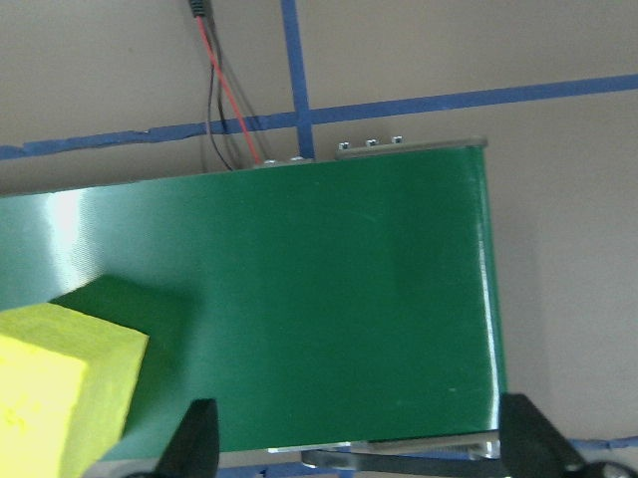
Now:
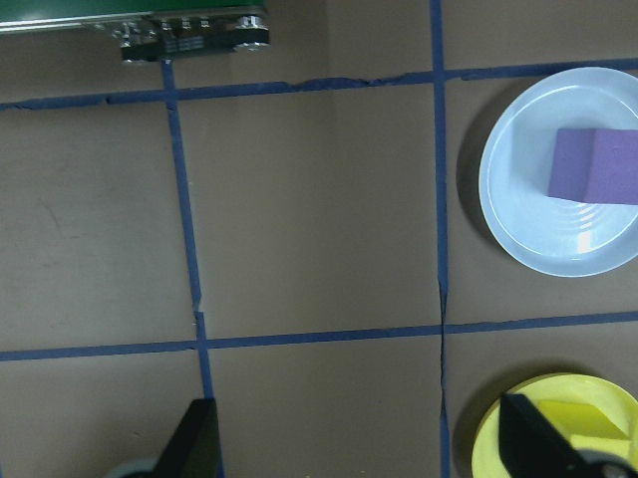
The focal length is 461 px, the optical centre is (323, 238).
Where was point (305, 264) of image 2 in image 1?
out of view
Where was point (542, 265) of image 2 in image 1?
out of view
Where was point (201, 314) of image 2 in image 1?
out of view
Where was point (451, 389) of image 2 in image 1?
out of view
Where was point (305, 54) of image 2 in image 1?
hidden
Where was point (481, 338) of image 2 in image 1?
out of view
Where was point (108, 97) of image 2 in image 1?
[258, 464]
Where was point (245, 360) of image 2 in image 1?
out of view
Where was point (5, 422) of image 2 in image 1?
out of view
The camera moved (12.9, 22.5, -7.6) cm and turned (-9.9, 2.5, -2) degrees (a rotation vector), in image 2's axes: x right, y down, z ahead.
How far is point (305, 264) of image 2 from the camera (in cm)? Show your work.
Same point in image 1: out of view, so can't triangulate
Depth ~ 44.6 cm
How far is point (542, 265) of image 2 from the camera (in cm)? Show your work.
Same point in image 1: out of view, so can't triangulate
Depth ~ 43.5 cm
